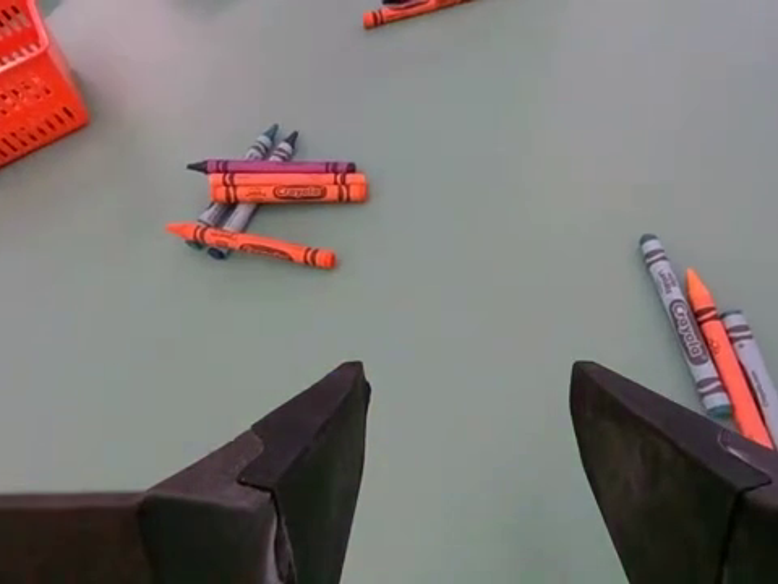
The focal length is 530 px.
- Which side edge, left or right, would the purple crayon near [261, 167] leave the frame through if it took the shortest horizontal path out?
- left
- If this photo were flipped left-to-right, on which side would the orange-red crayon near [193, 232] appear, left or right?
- right
